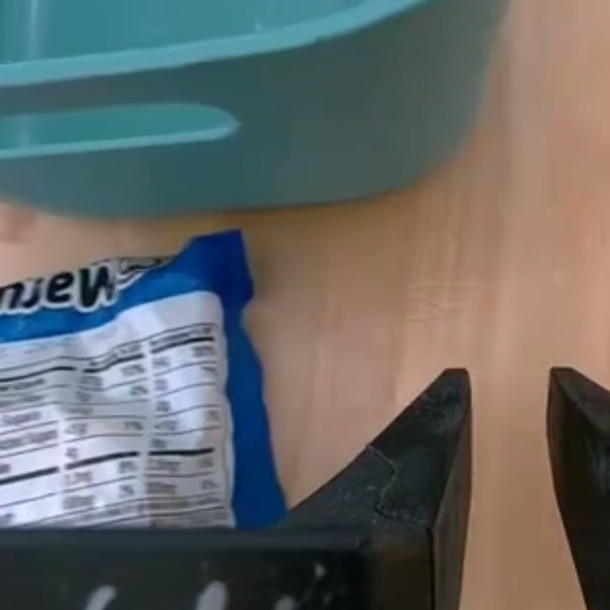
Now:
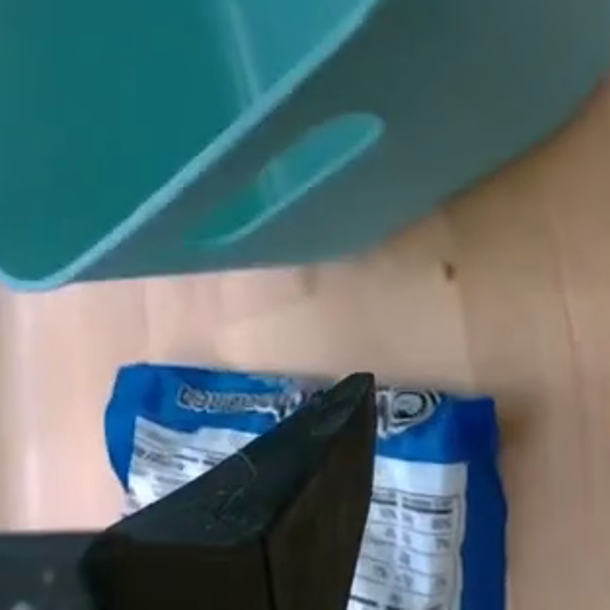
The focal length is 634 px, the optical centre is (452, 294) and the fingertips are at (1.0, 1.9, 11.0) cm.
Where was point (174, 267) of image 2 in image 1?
out of view
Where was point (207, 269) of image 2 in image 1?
out of view
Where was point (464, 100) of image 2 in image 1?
[318, 139]
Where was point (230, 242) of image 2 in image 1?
out of view
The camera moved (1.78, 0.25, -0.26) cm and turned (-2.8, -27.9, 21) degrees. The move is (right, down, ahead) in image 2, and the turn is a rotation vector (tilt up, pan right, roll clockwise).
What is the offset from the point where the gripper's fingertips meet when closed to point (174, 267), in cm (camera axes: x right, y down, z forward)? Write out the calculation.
Same point in image 1: out of view, so can't triangulate
Depth by eye ≈ 12.3 cm
Right of the camera = (x - centre x) × depth / focal length = (174 - 452) × 12.3 / 634 = -5.4 cm
Down from the camera = (y - centre y) × depth / focal length = (267 - 294) × 12.3 / 634 = -0.5 cm
From the fingertips = (right, down, depth) - fingertips = (-5.4, -0.5, 12.3) - (1.0, 1.9, 11.0) = (-6.4, -2.4, 1.3) cm
Is that point where the fingertips would close? no
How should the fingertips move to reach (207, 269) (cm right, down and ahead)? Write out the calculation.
Same point in image 1: out of view, so can't triangulate
Depth by eye ≈ 13.2 cm
Right of the camera = (x - centre x) × depth / focal length = (207 - 452) × 13.2 / 634 = -5.1 cm
Down from the camera = (y - centre y) × depth / focal length = (269 - 294) × 13.2 / 634 = -0.5 cm
From the fingertips = (right, down, depth) - fingertips = (-5.1, -0.5, 13.2) - (1.0, 1.9, 11.0) = (-6.1, -2.4, 2.2) cm
Is that point where the fingertips would close? no
